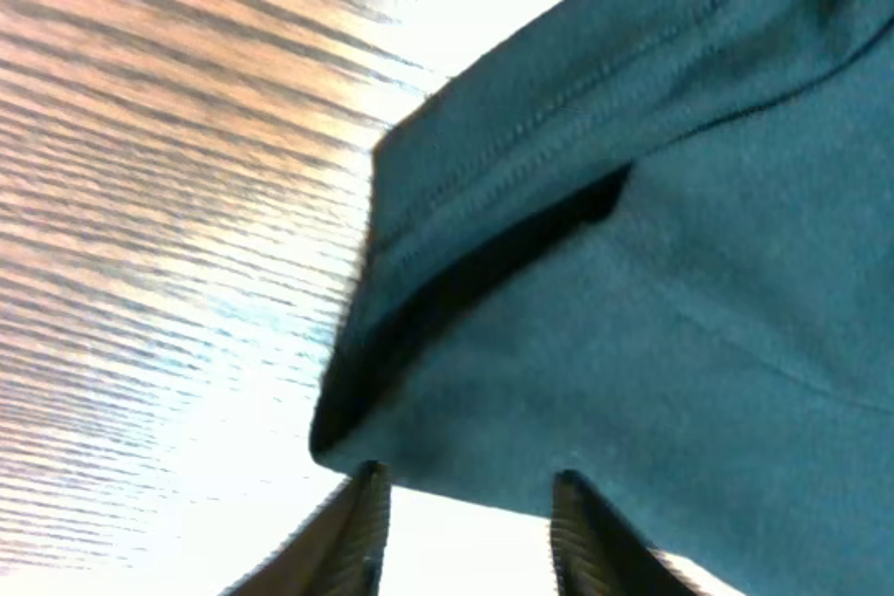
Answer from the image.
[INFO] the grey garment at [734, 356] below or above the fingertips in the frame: above
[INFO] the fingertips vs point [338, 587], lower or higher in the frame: higher
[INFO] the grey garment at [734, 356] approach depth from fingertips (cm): 5.7
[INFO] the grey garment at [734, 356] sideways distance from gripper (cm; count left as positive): -7.4
